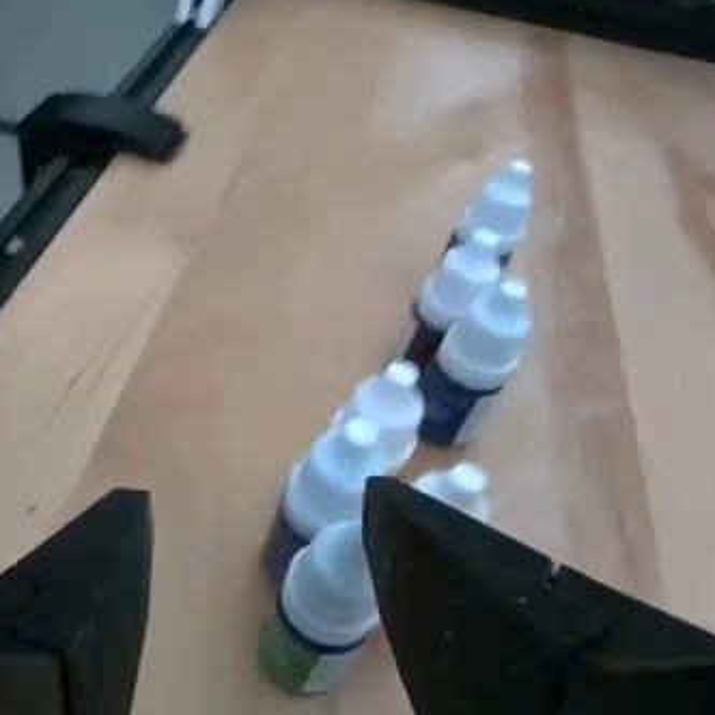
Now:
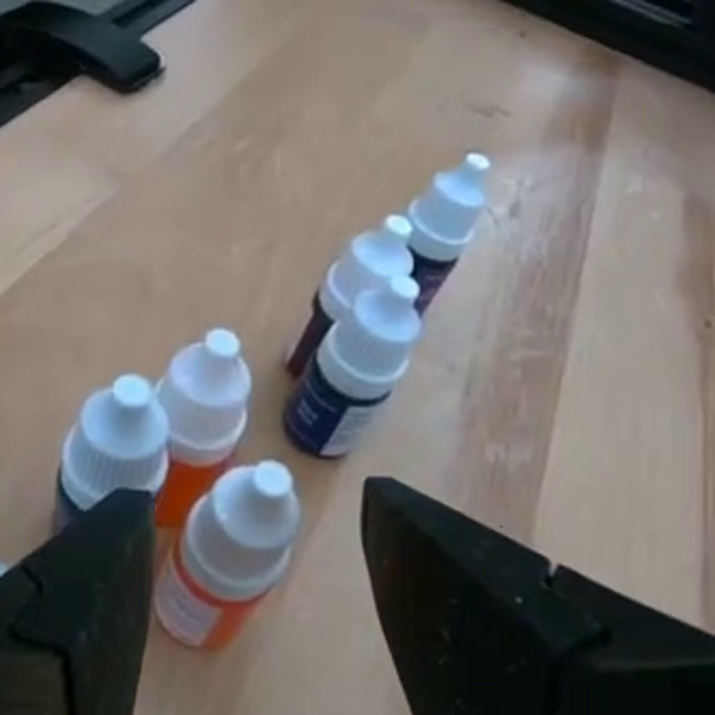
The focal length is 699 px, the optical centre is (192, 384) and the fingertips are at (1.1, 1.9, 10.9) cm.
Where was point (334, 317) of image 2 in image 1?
[445, 326]
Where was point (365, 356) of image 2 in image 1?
[491, 353]
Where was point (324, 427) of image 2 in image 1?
[455, 421]
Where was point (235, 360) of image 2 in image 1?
[412, 385]
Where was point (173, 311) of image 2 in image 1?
[285, 350]
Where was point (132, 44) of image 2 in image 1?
[154, 114]
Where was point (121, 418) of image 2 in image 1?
[355, 450]
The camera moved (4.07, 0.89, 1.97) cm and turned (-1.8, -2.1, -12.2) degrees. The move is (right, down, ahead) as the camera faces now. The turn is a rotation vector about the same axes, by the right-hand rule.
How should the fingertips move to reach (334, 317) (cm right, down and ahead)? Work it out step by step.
In image 1: (445, 326)
Lens distortion: small
Corrected for the turn = (445, 326) rotated by (1.8, 2.1, 12.2) degrees = (484, 361)
Disparity in x = 484 − 334 = 150 px
Pixels from centre = 484 − 192 = 292 px
Depth = (focal length × move right − pixels from centre × move ahead) / disparity = (699 × 4.07 − 292 × 1.97) / 150 = (2844.93 − 575.24) / 150 = 2269.69 / 150 = 15.1 cm
Right of the camera = (x − centre x) × depth / focal length = (334 − 192) × 15.1 / 699 = 3.1 cm
Down from the camera = (y − centre y) × depth / focal length = (317 − 384) × 15.1 / 699 = -1.4 cm
Offset = (right, down, depth) − fingertips = (3.1, -1.4, 15.1) − (1.1, 1.9, 10.9) = (2.0, -3.3, 4.2) cm
Is that point where the fingertips would close? no
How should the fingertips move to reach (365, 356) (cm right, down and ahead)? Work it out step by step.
In image 1: (491, 353)
Lens distortion: small
Corrected for the turn = (491, 353) rotated by (1.8, 2.1, 12.2) degrees = (524, 398)
Disparity in x = 524 − 365 = 159 px
Pixels from centre = 524 − 192 = 332 px
Depth = (focal length × move right − pixels from centre × move ahead) / disparity = (699 × 4.07 − 332 × 1.97) / 159 = (2844.93 − 654.04) / 159 = 2190.89 / 159 = 13.8 cm
Right of the camera = (x − centre x) × depth / focal length = (365 − 192) × 13.8 / 699 = 3.4 cm
Down from the camera = (y − centre y) × depth / focal length = (356 − 384) × 13.8 / 699 = -0.6 cm
Offset = (right, down, depth) − fingertips = (3.4, -0.6, 13.8) − (1.1, 1.9, 10.9) = (2.3, -2.5, 2.9) cm
Is that point where the fingertips would close? no
